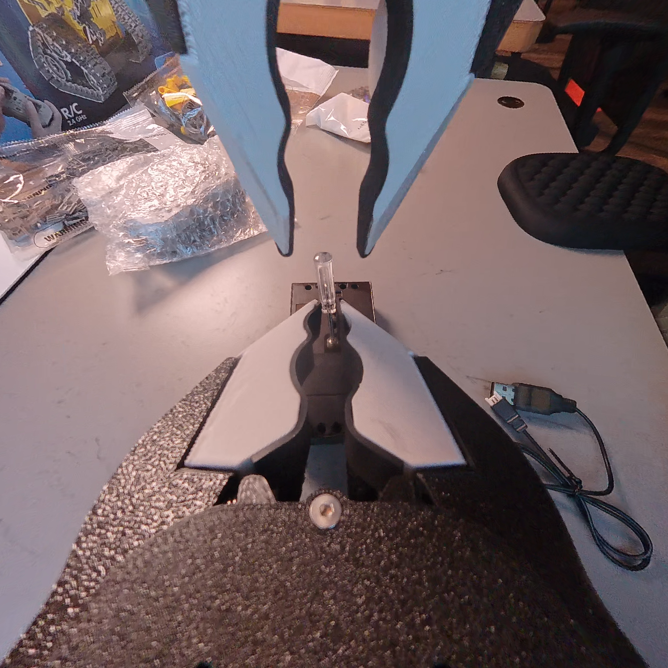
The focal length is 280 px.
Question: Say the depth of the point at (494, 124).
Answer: 36.2 centimetres.

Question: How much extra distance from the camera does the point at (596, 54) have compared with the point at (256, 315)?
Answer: 66.2 centimetres.

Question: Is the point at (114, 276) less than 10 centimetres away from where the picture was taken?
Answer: No.

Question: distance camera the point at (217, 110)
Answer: 7.4 centimetres.

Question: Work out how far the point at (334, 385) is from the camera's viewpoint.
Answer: 15.9 centimetres.

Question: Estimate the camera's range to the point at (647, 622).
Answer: 12.8 centimetres.

